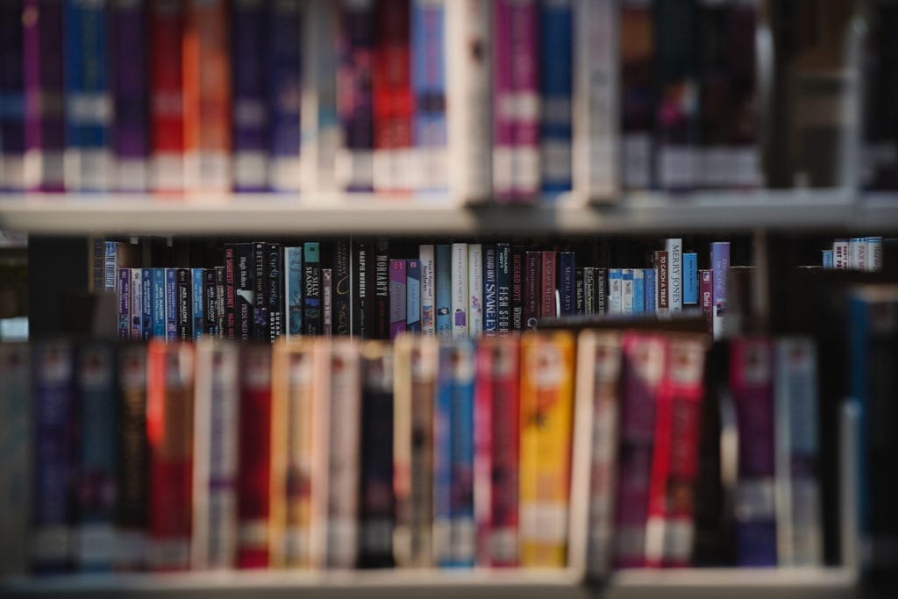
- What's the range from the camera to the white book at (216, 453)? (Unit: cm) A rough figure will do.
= 102
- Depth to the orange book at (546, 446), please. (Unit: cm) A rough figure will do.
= 102
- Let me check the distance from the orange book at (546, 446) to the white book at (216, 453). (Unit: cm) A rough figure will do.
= 29
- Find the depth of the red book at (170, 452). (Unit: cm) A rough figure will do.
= 102
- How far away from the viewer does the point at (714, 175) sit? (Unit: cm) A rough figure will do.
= 103
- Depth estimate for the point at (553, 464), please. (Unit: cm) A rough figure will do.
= 102
